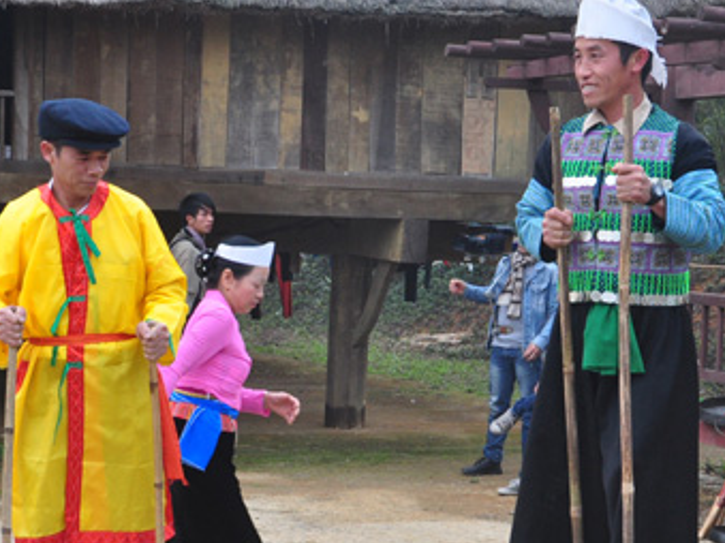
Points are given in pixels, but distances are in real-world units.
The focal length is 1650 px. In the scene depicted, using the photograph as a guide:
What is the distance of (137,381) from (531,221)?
124cm

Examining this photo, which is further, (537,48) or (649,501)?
(537,48)

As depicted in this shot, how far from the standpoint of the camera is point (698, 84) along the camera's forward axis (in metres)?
11.0

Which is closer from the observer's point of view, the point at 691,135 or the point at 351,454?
the point at 691,135

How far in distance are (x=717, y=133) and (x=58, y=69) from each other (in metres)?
13.2

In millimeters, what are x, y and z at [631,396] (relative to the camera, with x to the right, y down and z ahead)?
(728, 339, 4484)

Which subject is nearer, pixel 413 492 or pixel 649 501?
pixel 649 501

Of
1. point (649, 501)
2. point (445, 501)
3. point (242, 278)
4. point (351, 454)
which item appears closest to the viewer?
point (649, 501)

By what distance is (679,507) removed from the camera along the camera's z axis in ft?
14.6

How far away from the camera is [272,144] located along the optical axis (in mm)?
13091

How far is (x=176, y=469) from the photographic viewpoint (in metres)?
5.14

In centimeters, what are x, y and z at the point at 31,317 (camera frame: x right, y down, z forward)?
(-95, 13, 471)

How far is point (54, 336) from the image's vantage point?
4.73m

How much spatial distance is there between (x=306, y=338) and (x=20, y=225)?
20366mm

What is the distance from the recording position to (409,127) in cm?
1338

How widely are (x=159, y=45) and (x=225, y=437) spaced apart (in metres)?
7.53

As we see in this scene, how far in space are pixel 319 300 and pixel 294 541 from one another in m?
18.7

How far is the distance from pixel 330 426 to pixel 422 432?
0.80 meters

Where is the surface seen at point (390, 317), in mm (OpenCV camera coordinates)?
(438, 730, 26142)

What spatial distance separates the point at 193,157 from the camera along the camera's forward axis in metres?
12.9

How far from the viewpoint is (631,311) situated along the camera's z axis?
14.8 ft

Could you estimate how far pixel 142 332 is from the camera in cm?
467

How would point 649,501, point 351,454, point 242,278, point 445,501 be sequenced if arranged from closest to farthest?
point 649,501 < point 242,278 < point 445,501 < point 351,454
